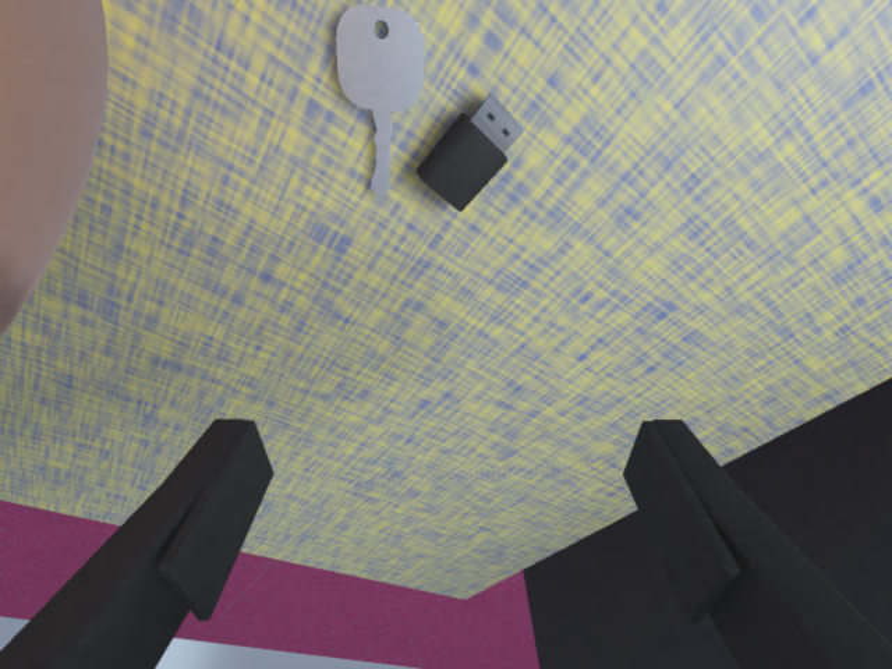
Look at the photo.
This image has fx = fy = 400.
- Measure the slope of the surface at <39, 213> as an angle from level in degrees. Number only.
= 76
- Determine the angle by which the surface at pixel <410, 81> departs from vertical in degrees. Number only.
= 90
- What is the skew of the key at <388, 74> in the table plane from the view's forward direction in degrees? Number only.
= 9
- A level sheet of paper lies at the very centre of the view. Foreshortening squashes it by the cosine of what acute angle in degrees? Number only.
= 39
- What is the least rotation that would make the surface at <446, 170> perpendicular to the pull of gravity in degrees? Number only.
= 2
